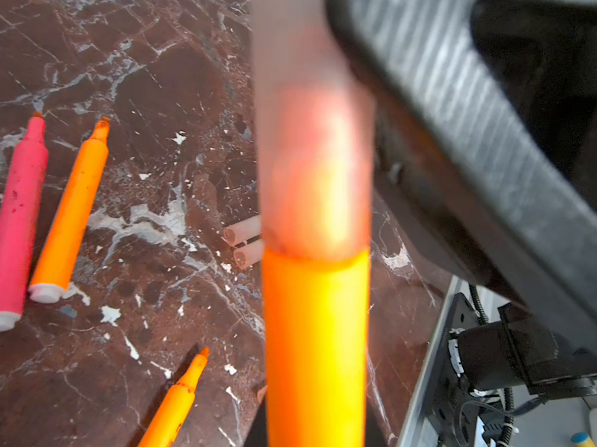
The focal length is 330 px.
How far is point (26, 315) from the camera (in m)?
0.168
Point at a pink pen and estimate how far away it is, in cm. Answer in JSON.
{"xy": [8, 265], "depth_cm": 16.2}
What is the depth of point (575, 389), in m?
0.295
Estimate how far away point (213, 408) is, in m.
0.205
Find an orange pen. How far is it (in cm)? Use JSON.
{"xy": [64, 238], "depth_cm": 18.3}
